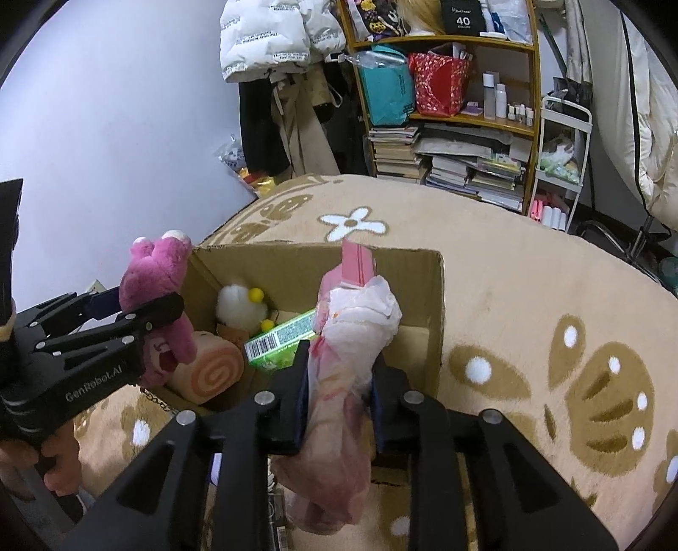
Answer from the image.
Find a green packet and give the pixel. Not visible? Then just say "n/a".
(282, 341)
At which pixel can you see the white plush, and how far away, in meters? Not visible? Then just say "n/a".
(242, 305), 0.263 meters
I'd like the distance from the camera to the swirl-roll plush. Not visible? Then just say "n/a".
Approximately 0.212 meters.
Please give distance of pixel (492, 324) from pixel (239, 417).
Approximately 0.258 meters.
